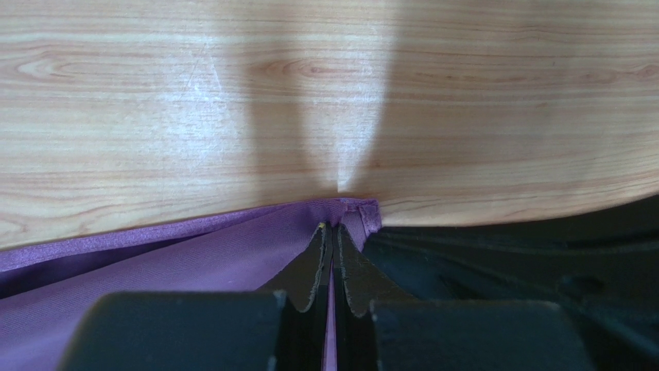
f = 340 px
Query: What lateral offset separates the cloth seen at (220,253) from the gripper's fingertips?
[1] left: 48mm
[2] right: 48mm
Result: [1] left: 48mm
